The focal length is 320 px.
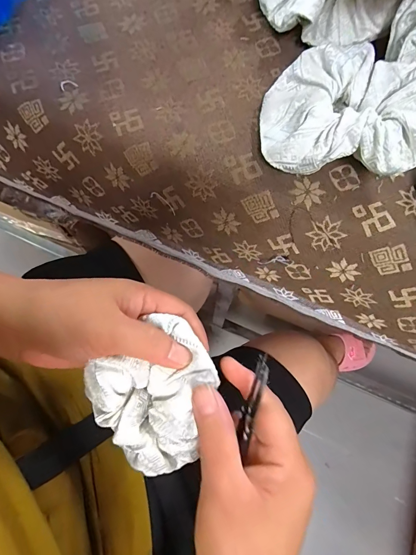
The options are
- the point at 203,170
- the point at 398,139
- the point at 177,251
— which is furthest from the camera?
the point at 177,251

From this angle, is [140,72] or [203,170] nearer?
[203,170]

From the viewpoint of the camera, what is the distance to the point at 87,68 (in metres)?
0.259

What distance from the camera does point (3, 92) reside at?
0.830ft

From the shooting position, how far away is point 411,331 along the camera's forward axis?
25.0cm

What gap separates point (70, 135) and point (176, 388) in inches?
7.96

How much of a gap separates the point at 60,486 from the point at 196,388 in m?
0.142

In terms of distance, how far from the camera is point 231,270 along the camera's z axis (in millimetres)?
300

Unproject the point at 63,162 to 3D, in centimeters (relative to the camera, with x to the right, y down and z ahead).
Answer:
(-12.0, -9.5, 26.8)

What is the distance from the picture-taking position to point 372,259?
0.718 feet

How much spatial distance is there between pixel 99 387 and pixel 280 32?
0.988ft

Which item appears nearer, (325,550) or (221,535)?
(221,535)

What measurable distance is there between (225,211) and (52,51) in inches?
7.80

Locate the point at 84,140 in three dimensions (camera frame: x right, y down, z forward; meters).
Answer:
(-0.094, -0.104, 0.245)

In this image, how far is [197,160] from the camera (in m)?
0.227

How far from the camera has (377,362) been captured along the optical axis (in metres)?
1.024

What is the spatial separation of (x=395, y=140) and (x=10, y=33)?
314 mm

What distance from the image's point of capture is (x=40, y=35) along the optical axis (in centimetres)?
27.1

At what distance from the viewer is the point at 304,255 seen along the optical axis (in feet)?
0.784

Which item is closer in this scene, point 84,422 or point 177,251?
point 84,422

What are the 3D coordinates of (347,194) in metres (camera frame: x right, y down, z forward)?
(0.094, -0.056, 0.218)

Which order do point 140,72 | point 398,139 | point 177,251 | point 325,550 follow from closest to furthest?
1. point 398,139
2. point 140,72
3. point 177,251
4. point 325,550

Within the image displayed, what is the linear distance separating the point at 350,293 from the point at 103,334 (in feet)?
0.606
